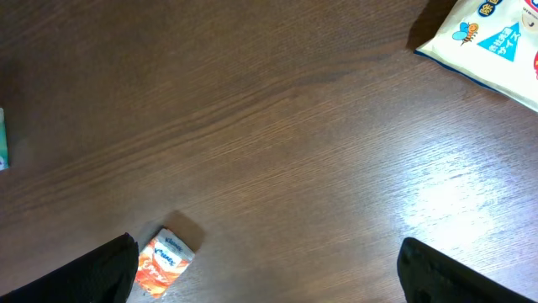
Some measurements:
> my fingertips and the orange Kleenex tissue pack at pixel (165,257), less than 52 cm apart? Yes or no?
yes
